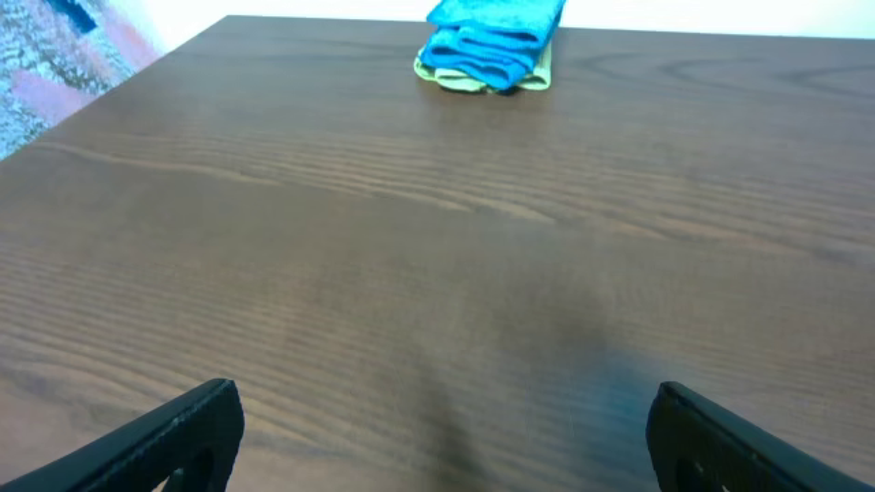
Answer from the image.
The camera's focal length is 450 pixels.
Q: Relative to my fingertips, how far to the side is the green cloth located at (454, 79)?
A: Right: 13 mm
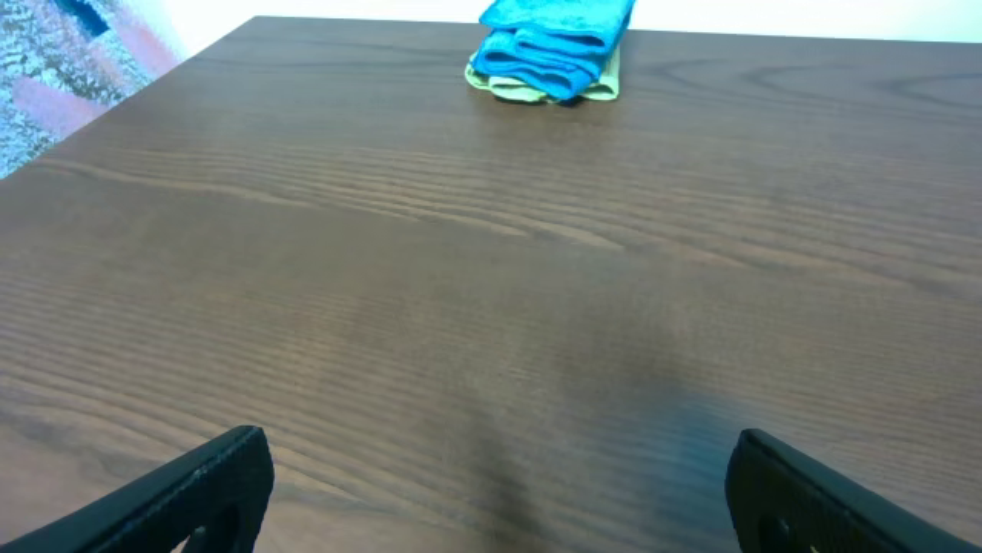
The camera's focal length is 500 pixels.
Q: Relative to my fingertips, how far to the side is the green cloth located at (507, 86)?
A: Right: 10 mm
